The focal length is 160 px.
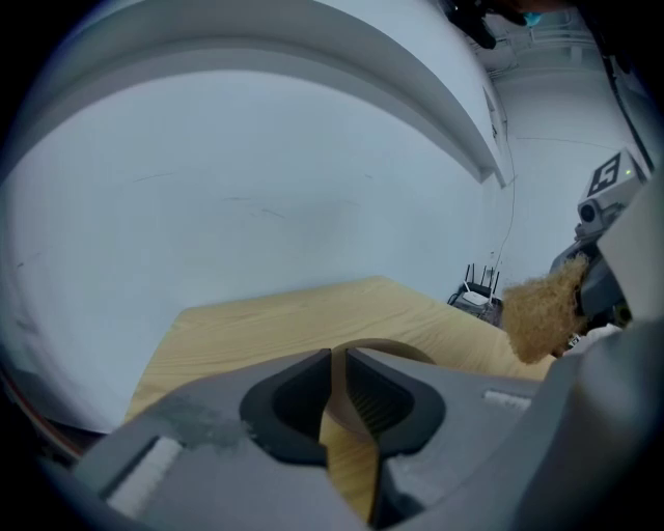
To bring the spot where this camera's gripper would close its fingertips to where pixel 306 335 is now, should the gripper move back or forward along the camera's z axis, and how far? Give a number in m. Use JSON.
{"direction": "forward", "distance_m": 0.135}

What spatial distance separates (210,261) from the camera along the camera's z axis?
0.964ft

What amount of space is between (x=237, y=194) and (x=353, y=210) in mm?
302

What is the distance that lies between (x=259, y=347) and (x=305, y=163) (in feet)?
1.315

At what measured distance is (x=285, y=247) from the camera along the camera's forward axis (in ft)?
1.223

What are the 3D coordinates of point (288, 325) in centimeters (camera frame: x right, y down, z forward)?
(-8.1, 10.4, 26.9)

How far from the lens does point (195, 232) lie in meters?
0.264

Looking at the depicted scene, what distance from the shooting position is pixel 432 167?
560mm

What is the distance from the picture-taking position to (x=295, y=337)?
0.240m

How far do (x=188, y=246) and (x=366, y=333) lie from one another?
1.301ft

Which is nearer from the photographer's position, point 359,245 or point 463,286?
point 359,245

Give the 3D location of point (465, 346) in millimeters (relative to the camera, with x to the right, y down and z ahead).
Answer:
(213, 128, 193)

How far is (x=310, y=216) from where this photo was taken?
38.2 cm

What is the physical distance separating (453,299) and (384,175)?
1096mm

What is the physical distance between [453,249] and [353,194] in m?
0.809

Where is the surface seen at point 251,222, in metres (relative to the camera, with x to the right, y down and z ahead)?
(-0.183, -0.102, 0.319)

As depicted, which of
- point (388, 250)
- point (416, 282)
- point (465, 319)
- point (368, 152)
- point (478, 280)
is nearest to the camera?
point (465, 319)

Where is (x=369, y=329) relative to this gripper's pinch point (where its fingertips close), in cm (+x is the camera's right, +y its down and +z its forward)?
(5.5, 5.3, 14.8)

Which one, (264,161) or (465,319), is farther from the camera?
(264,161)

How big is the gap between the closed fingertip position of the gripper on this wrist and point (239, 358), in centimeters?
18.2

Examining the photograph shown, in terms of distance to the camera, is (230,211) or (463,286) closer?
(230,211)

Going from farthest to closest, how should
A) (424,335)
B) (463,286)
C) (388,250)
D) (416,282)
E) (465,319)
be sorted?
(463,286)
(416,282)
(388,250)
(465,319)
(424,335)

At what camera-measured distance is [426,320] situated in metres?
0.269

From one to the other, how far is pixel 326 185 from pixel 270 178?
0.463 feet

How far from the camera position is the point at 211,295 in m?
0.310

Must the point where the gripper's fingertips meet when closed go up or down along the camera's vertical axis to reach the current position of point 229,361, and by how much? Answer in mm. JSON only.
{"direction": "down", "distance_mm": 81}

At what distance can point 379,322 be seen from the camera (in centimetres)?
27.6
